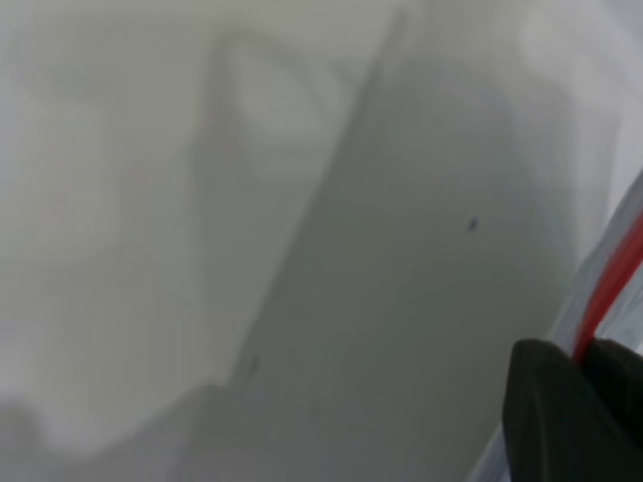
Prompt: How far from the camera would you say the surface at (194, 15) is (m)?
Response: 0.225 m

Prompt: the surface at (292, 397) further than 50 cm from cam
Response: no

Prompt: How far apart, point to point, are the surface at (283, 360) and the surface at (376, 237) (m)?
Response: 0.067 m

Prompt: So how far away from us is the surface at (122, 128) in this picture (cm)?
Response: 20.4 cm

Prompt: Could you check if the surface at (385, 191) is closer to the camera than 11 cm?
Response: no

